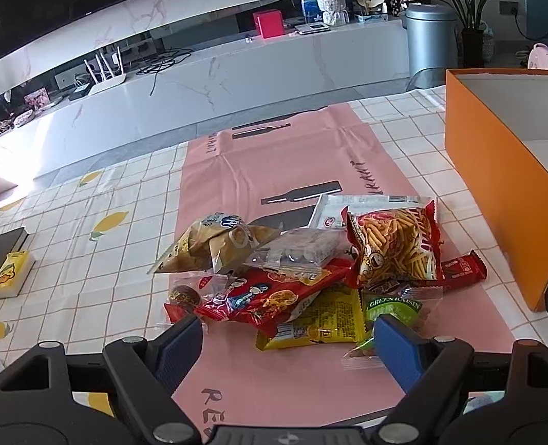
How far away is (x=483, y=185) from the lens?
1.190 ft

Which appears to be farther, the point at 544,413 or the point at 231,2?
the point at 231,2

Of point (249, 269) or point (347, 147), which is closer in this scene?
point (249, 269)

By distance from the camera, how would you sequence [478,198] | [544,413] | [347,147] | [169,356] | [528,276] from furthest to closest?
[347,147], [478,198], [528,276], [169,356], [544,413]

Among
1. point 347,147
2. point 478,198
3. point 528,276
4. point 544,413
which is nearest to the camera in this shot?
point 544,413

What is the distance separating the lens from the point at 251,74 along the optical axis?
167.9cm

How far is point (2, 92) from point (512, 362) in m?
2.404

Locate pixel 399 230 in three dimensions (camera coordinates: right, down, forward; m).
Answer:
(0.098, 0.006, 0.288)

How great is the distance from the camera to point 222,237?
32.5cm

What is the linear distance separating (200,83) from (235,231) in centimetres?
151.5

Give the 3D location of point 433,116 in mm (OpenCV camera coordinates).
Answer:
(249, -169, 552)

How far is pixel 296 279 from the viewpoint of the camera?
307mm

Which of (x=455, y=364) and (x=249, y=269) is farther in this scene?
(x=249, y=269)

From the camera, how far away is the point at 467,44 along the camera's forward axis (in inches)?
68.31

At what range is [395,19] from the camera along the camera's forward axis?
1.622 meters

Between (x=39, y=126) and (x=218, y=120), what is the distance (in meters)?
0.917

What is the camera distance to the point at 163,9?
5.356ft

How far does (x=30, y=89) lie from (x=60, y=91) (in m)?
0.203

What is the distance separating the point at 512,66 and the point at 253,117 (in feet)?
4.914

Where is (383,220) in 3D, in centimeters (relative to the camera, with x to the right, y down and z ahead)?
(8.7, -0.1, 29.9)

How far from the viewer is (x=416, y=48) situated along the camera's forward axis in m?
1.561

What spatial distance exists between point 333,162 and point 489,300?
0.281 meters

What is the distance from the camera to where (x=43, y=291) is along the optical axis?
1.383 ft
